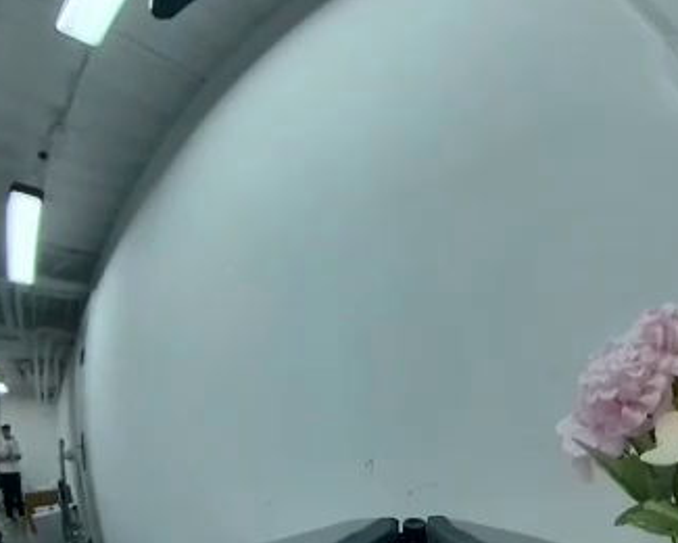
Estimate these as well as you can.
Q: Of the point at <184, 414> and the point at <311, 337>, which is a longer way from the camera?
A: the point at <184, 414>
Q: What's the camera's distance to the point at <622, 347>?
A: around 4.3 inches
Q: How far from the point at <311, 128> is the point at <643, 143>?
A: around 23.3 inches
Q: What is the distance between the point at <163, 124> and the point at <184, 414>, measured point to point?
A: around 63.0 inches
Q: What's farther from the viewpoint: the point at <163, 124> or the point at <643, 143>?
A: the point at <163, 124>
